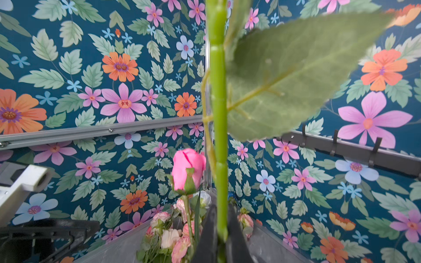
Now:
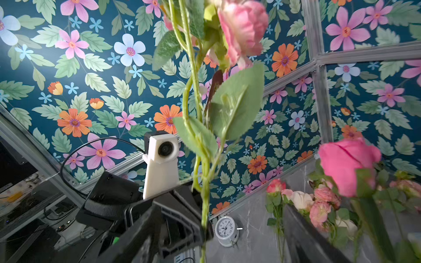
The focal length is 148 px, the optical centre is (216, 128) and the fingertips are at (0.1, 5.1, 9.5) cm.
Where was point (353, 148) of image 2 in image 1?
[191, 155]
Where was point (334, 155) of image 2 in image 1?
[179, 158]
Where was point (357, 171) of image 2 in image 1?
[187, 170]
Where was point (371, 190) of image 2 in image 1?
[195, 186]
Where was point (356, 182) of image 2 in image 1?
[186, 178]
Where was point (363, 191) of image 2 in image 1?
[189, 186]
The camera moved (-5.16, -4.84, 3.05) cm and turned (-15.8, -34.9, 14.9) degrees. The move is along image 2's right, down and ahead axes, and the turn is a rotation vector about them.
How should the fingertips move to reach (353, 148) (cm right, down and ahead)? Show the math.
In image 1: (191, 155)
Lens distortion: small
Corrected for the turn = (191, 155) rotated by (15.8, 34.9, -14.9) degrees = (288, 107)
Parallax in x = 288 - 353 = -65 px
Pixels from centre = 288 - 216 = 72 px
Depth = (focal length · move right - pixels from centre · move ahead) / parallax = (148 · (-5.16) - 72 · 3.05) / (-65) = (-763.68 - 219.6) / (-65) = -983.28 / (-65) = 15.1 cm
Right of the camera = (x - centre x) · depth / focal length = (353 - 216) · 15.1 / 148 = 14.0 cm
Down from the camera = (y - centre y) · depth / focal length = (148 - 128) · 15.1 / 148 = 2.0 cm
Offset = (right, down, depth) - fingertips = (14.0, 2.0, 15.1) - (0.1, 5.1, 9.5) = (13.9, -3.1, 5.6) cm
Between the fingers? no
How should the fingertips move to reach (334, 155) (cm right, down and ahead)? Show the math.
In image 1: (179, 158)
Lens distortion: small
Corrected for the turn = (179, 158) rotated by (15.8, 34.9, -14.9) degrees = (276, 113)
Parallax in x = 276 - 334 = -58 px
Pixels from centre = 276 - 216 = 60 px
Depth = (focal length · move right - pixels from centre · move ahead) / parallax = (148 · (-5.16) - 60 · 3.05) / (-58) = (-763.68 - 183) / (-58) = -946.68 / (-58) = 16.3 cm
Right of the camera ≈ 13.0 cm
Down from the camera ≈ 2.8 cm
Offset = (right, down, depth) - fingertips = (13.0, 2.8, 16.3) - (0.1, 5.1, 9.5) = (12.9, -2.3, 6.8) cm
Between the fingers? no
